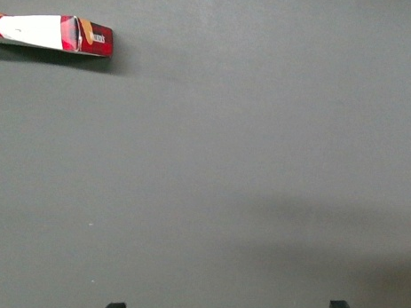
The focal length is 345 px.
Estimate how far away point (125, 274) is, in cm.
62.1
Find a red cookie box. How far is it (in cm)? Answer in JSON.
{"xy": [41, 31], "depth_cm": 41.8}
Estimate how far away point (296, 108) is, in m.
0.535
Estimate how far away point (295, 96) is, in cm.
53.0
